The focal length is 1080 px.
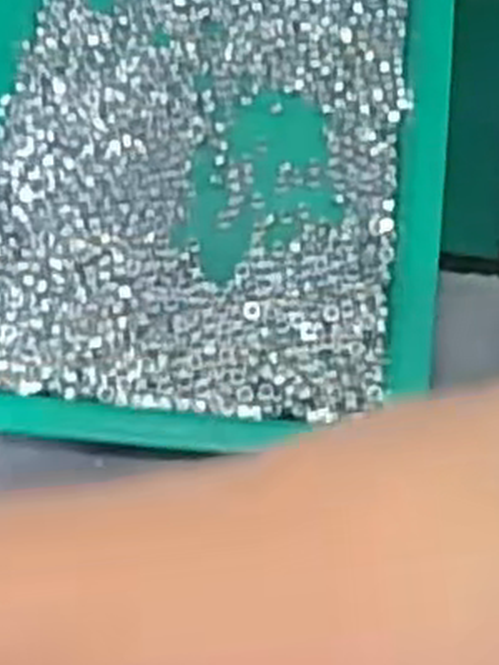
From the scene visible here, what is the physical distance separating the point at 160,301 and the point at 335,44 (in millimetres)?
120

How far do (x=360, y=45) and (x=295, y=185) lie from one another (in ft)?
0.209

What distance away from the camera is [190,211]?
0.387 m

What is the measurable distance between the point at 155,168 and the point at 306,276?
6.9 centimetres

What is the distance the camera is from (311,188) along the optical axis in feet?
1.268

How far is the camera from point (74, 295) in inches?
14.76

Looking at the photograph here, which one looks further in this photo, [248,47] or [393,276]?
[248,47]

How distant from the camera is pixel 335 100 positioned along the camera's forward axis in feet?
1.304

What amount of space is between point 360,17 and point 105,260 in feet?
0.446

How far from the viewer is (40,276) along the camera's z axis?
1.237 ft

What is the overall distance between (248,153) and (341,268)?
5.7cm

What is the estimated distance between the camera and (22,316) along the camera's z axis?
0.372m

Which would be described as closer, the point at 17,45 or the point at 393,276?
the point at 393,276

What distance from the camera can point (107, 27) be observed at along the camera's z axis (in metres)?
0.415

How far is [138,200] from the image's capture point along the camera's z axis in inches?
15.29

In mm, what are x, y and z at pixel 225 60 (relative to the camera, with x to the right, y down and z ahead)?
(-10, -103, 405)

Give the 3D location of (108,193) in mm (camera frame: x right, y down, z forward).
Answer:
(-50, -50, 390)

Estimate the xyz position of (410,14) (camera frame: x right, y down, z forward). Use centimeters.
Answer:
(6.2, -12.3, 40.5)

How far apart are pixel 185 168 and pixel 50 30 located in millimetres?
82

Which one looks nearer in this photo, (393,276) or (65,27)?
(393,276)

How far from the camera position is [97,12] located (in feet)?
1.372
